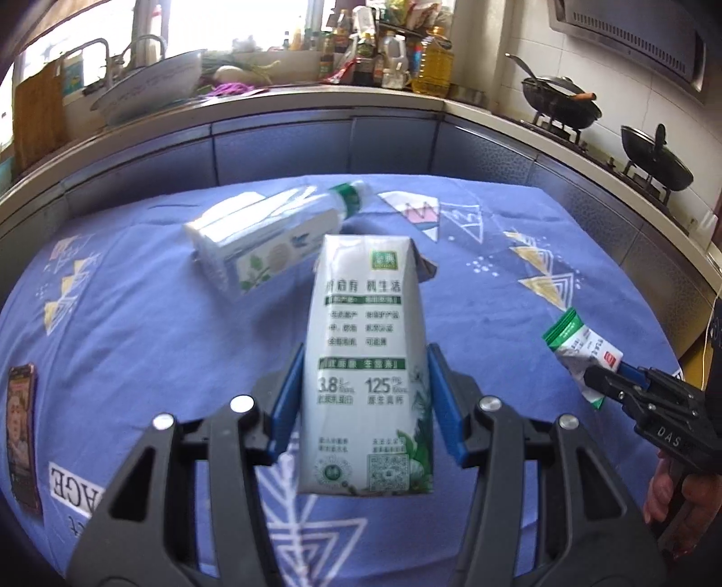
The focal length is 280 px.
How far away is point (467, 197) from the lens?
0.402 m

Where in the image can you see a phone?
(20, 434)

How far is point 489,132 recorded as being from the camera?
28.70 inches

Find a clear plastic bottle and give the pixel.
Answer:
[348, 194]

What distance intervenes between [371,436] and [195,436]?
57 millimetres

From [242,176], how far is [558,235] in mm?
671

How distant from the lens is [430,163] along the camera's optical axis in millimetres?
968

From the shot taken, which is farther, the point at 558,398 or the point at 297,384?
the point at 558,398

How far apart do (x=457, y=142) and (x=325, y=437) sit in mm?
998

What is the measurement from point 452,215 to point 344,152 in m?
0.514

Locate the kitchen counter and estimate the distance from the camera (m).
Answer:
(316, 97), 0.565 m

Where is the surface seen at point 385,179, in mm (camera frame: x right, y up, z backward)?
(33, 170, -419)

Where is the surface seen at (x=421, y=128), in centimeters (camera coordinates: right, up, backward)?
(19.4, 54.3, -83.6)

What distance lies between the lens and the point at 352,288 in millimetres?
116

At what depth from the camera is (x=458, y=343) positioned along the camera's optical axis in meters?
0.221

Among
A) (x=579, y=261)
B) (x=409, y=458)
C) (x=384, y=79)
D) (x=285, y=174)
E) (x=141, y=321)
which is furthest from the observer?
(x=384, y=79)

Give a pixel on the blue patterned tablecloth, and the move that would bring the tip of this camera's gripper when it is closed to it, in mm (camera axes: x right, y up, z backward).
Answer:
[136,316], offset (-217, 6, -66)

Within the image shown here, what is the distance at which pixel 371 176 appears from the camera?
420 mm

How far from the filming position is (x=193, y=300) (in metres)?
0.221

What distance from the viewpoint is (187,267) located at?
0.248 m

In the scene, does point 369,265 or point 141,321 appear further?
point 141,321
